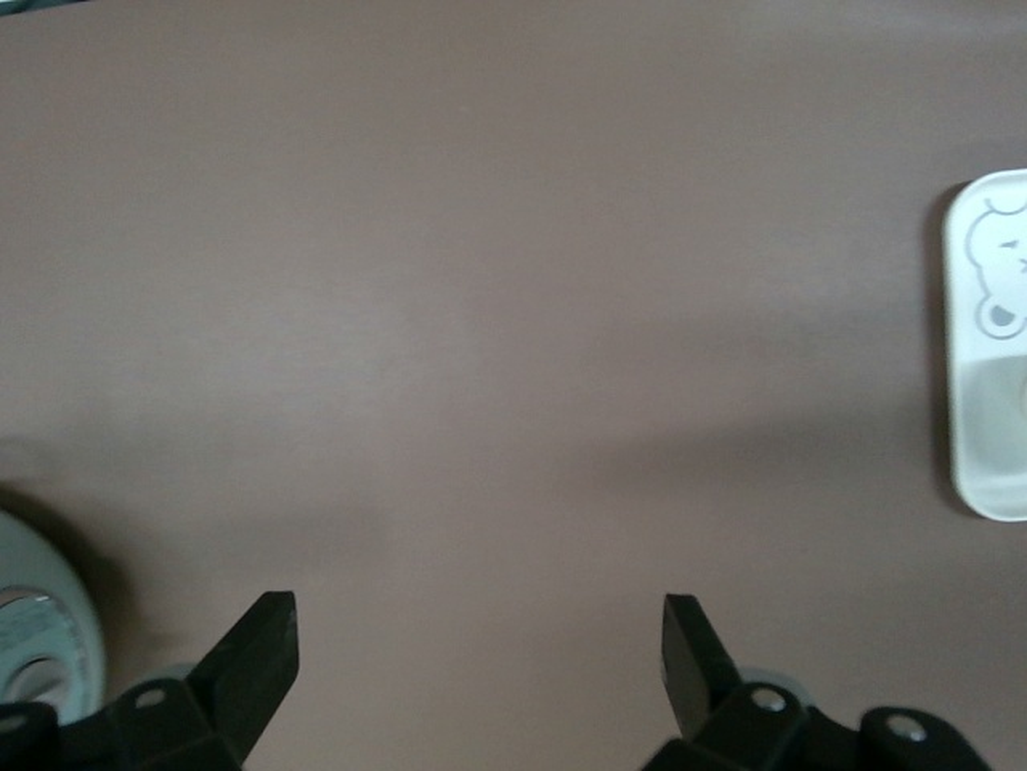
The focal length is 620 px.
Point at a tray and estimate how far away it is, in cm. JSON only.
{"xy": [992, 346], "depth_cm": 39.8}
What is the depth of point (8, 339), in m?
0.444
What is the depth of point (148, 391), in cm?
44.1
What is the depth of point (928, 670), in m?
0.419
